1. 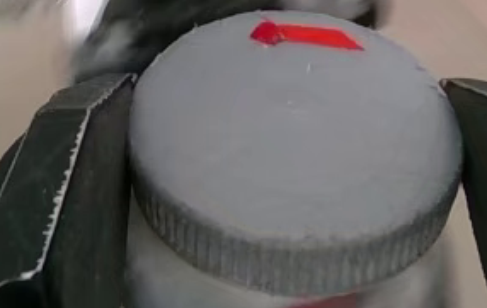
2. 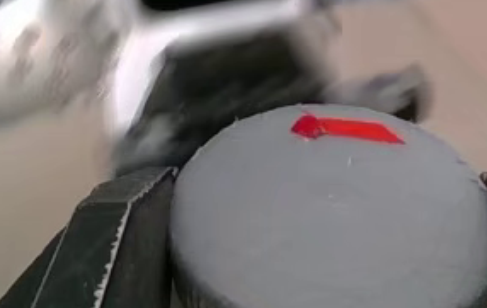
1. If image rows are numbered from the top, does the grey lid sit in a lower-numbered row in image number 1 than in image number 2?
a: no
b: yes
b
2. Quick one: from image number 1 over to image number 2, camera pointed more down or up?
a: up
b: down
a
